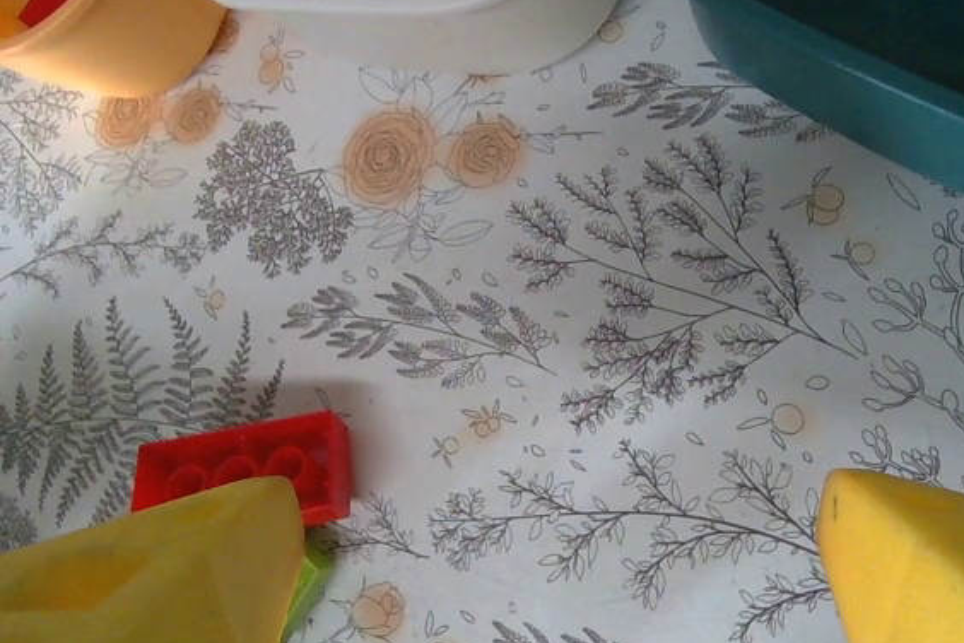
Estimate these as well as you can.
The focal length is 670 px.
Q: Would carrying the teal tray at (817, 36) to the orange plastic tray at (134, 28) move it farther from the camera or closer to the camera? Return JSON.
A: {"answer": "farther"}
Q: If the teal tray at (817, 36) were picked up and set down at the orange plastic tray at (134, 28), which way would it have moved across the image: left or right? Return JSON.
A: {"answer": "left"}
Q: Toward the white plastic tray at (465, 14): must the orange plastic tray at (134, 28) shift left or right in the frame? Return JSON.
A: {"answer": "right"}
